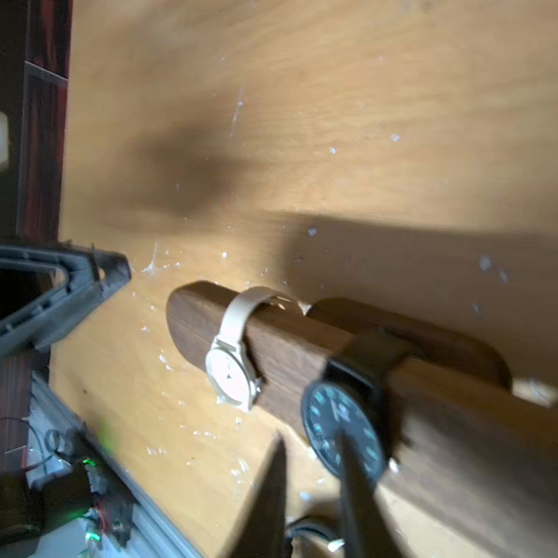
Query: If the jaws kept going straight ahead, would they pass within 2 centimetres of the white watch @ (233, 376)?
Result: no
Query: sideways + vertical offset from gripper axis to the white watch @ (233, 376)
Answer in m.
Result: Left by 0.037 metres, down by 0.024 metres.
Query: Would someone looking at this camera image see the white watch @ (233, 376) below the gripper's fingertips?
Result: No.
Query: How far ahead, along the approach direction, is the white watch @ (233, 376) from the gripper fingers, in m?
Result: About 0.056 metres.
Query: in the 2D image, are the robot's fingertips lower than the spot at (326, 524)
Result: No.
